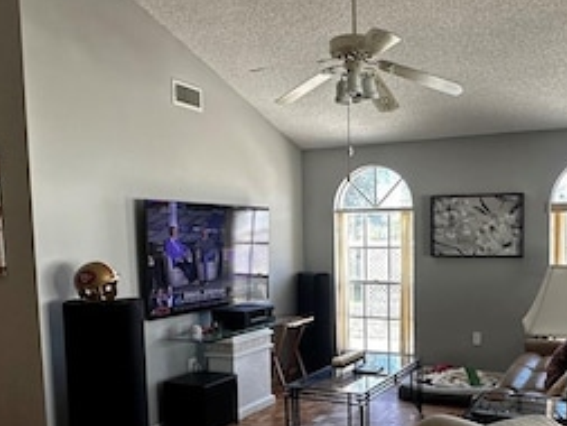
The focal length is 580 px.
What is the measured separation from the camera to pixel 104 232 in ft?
13.6

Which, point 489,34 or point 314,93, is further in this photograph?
point 314,93

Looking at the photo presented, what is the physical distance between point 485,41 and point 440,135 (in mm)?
1745

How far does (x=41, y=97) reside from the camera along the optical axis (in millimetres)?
3782

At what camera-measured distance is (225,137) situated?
5316 millimetres

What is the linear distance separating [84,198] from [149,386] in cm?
141

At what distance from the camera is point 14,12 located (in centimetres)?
373

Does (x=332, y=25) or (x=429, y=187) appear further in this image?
(x=429, y=187)

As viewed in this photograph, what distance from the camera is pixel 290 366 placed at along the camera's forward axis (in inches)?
225

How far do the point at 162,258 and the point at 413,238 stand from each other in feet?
8.69

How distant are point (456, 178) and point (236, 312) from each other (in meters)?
2.54

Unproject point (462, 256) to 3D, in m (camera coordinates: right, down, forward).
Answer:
(1.81, 0.44, 5.59)

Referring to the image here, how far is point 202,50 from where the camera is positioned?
16.2 ft

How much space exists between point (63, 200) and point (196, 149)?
52.9 inches

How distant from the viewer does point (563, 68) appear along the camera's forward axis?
162 inches

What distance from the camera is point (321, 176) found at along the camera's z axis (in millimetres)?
6487

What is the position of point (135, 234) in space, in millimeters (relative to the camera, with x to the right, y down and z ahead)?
(-996, 178, 4375)

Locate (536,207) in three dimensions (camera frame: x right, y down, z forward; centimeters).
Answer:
(241, -6, 522)

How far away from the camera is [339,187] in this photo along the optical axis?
21.0ft

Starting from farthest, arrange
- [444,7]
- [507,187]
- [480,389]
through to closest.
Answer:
[507,187] → [480,389] → [444,7]

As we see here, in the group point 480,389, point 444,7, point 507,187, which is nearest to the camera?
point 444,7

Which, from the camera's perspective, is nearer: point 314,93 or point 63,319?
point 63,319

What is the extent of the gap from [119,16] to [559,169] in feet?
12.4
